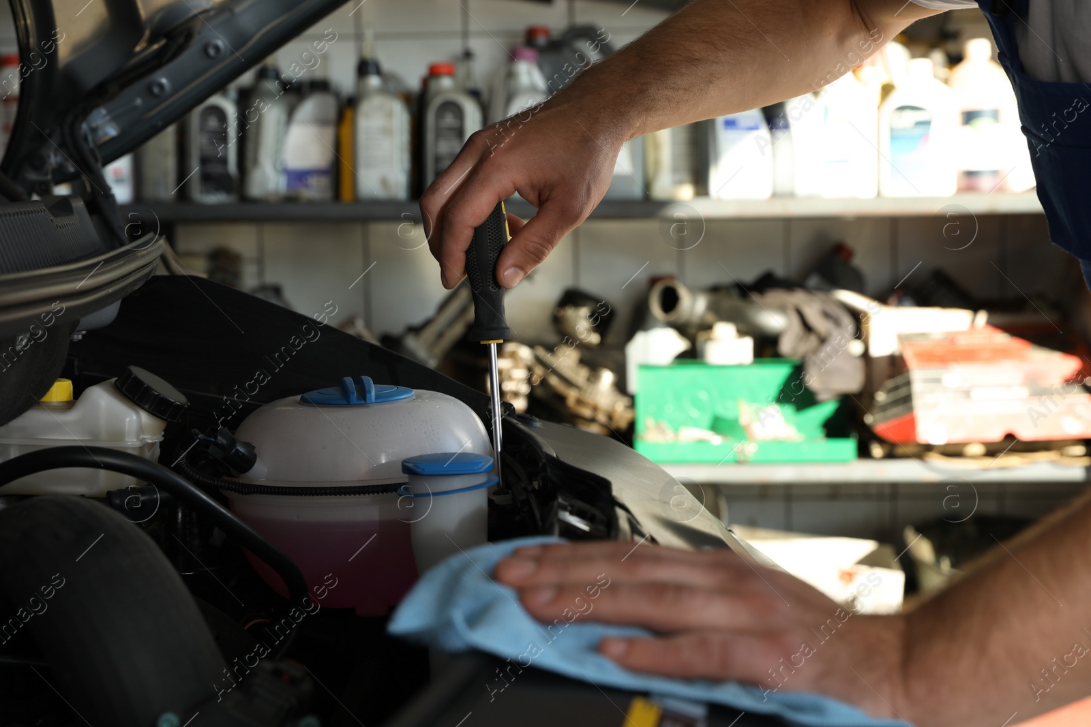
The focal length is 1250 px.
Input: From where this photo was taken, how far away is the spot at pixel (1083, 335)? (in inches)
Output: 70 in.
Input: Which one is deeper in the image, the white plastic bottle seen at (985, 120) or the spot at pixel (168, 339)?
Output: The white plastic bottle seen at (985, 120).
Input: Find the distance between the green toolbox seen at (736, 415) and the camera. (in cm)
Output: 178 cm.
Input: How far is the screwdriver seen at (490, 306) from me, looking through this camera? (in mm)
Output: 929 mm.
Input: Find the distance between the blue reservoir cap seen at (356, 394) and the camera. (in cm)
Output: 87 cm.
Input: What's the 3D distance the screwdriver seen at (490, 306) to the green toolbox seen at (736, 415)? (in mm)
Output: 909 mm.
